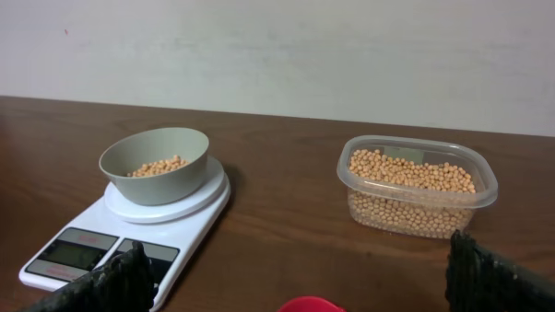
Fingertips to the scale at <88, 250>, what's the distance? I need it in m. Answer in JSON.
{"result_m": 0.299}
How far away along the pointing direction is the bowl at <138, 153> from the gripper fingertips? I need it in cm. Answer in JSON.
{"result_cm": 28.1}
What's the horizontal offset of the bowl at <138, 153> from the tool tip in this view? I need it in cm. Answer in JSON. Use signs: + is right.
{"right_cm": -19.9}
